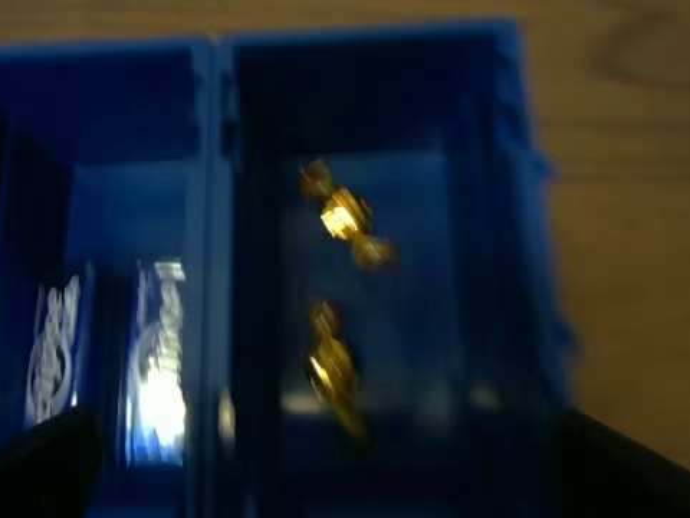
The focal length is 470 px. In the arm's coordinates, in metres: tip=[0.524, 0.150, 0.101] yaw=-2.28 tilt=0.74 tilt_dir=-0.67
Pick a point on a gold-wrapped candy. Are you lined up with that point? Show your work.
Gold-wrapped candy: at (347, 215)
Where the gripper would land, going straight down: (338, 394)
Offset right in the image ≈ 0.002 m
Offset up in the image ≈ 0.076 m
Image right, in the arm's axes = (cos(yaw), sin(yaw)) = (cos(-2.28), sin(-2.28)) = (-0.651, -0.759)
Image up, in the arm's axes = (-sin(yaw), cos(yaw)) = (0.759, -0.651)
Move = offset right × image right + offset up × image up = 0.002 × (-0.651, -0.759) + 0.076 × (0.759, -0.651) = (0.056, -0.051) m
Target = tip + move = (0.524, 0.150) + (0.056, -0.051) = (0.580, 0.099) m
Distance to move = √(0.056² + (-0.051)²) = 0.076 m
Lined up (within 0.02 m)? 0.076 ≥ 0.02, so no
